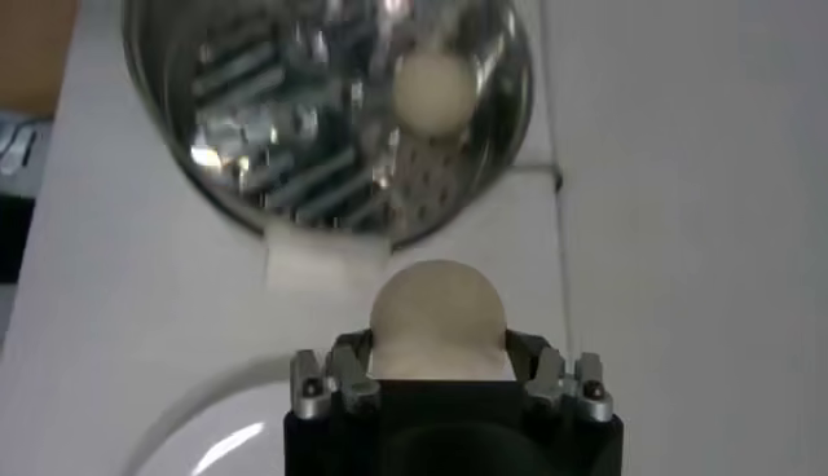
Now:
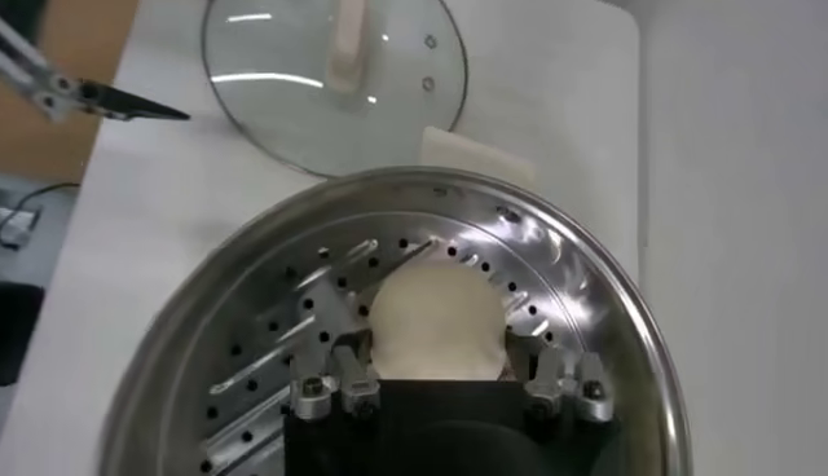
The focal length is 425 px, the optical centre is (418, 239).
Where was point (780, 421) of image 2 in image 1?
[627, 154]
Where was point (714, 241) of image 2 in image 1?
[584, 60]
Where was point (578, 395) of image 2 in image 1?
on the gripper
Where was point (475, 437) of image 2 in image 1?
on the gripper
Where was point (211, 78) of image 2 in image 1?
out of view
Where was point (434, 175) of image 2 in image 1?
out of view
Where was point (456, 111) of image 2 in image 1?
out of view
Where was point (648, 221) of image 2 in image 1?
[546, 72]
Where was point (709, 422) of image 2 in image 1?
[591, 185]
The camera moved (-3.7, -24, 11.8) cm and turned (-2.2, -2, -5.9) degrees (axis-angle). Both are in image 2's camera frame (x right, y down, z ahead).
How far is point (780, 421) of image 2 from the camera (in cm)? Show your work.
In image 1: (627, 154)
Lens distortion: small
With the camera's turn undone = (627, 154) rotated by (2.2, 2, 5.9) degrees = (656, 159)
Parallax in y = 159 - 421 = -262 px
Pixels from centre = 159 - 239 = -80 px
Depth = (focal length * move down - pixels from centre * move ahead) / parallax = (425 * (-24) - (-80) * 11.8) / (-262) = (-10200 - (-944)) / (-262) = -9256 / (-262) = 35.3 cm
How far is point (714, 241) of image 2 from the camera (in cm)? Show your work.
In image 1: (584, 60)
Lens distortion: small
With the camera's turn undone = (584, 60) rotated by (2.2, 2, 5.9) degrees = (623, 57)
Parallax in y = 57 - 241 = -184 px
Pixels from centre = 57 - 239 = -182 px
Depth = (focal length * move down - pixels from centre * move ahead) / parallax = (425 * (-24) - (-182) * 11.8) / (-184) = (-10200 - (-2147.6)) / (-184) = -8052.4 / (-184) = 43.8 cm
